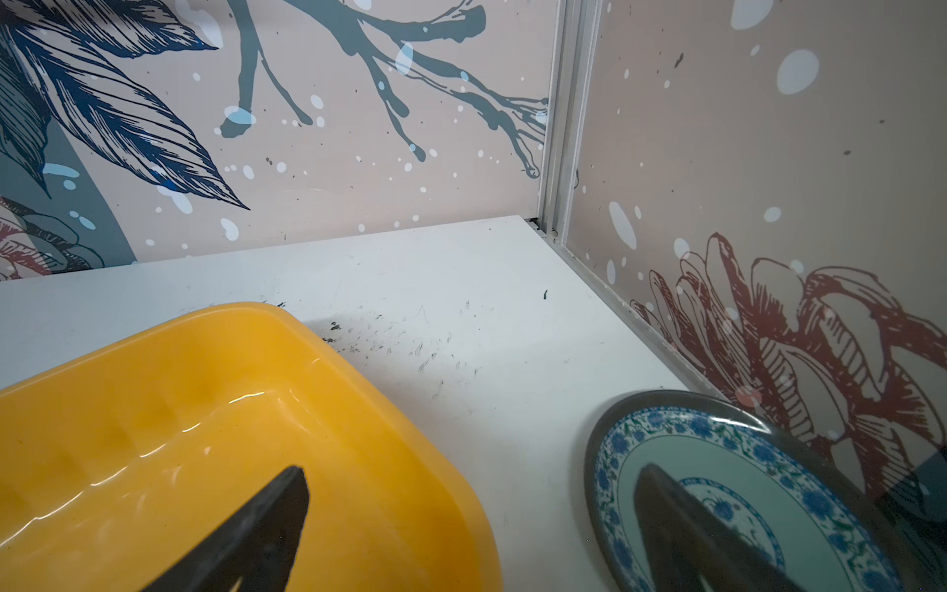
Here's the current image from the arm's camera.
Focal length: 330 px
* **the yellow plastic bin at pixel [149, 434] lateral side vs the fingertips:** left
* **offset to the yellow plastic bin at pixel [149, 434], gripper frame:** left: 20.3 cm, then down: 7.9 cm, then forward: 8.4 cm
